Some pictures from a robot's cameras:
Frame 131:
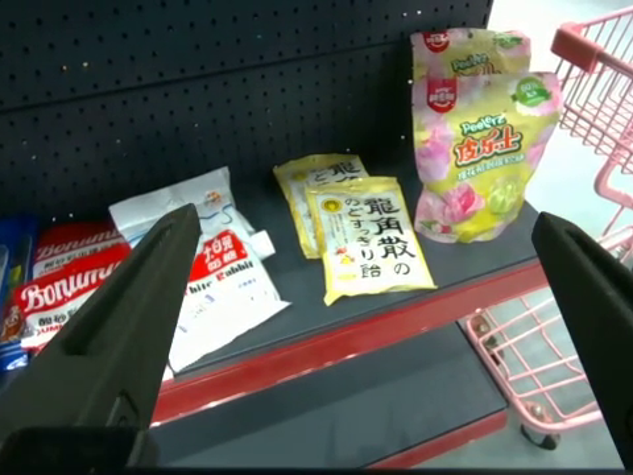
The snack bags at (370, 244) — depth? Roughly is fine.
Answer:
The z-distance from the camera to the snack bags at (370, 244) is 0.53m.
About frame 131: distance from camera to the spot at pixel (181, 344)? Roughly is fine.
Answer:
The distance between the camera and the spot at pixel (181, 344) comes out to 0.45m.
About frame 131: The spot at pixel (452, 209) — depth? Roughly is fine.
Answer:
The camera is separated from the spot at pixel (452, 209) by 0.52m.
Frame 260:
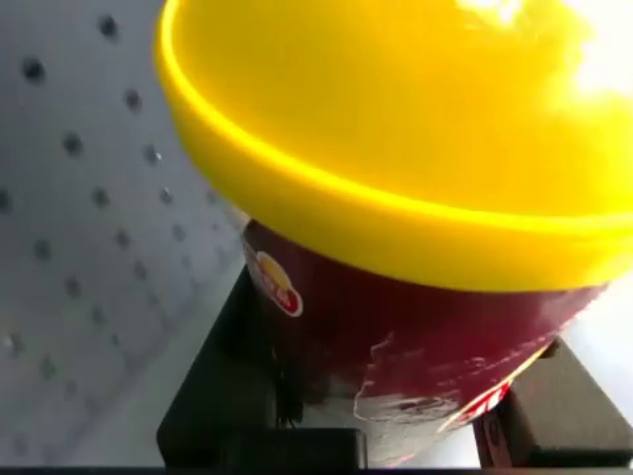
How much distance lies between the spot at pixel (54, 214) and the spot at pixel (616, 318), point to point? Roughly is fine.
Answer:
Between the spot at pixel (54, 214) and the spot at pixel (616, 318), the distance is 0.31m.
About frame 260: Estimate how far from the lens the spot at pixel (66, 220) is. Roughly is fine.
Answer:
Measured from the camera, the spot at pixel (66, 220) is 0.16m away.
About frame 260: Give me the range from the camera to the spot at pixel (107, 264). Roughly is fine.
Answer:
The z-distance from the camera to the spot at pixel (107, 264) is 0.19m.
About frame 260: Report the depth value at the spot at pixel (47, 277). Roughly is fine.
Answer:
The z-distance from the camera to the spot at pixel (47, 277) is 0.16m.
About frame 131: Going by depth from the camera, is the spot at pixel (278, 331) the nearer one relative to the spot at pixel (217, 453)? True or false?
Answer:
true
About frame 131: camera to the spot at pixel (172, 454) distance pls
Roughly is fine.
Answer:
The camera sees the spot at pixel (172, 454) at a depth of 0.76m.
